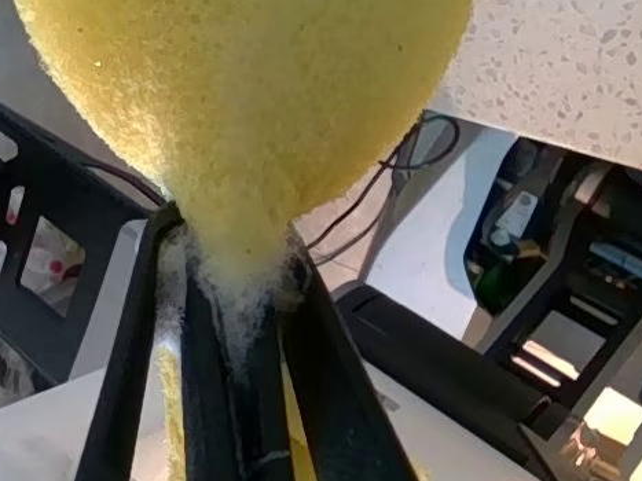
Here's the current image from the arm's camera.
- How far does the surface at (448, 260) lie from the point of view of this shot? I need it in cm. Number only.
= 119.1
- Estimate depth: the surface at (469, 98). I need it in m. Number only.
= 0.366
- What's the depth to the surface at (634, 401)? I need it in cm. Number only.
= 119.6
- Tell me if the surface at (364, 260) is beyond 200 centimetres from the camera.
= nope
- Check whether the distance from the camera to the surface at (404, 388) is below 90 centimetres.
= yep
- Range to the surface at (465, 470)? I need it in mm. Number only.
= 453
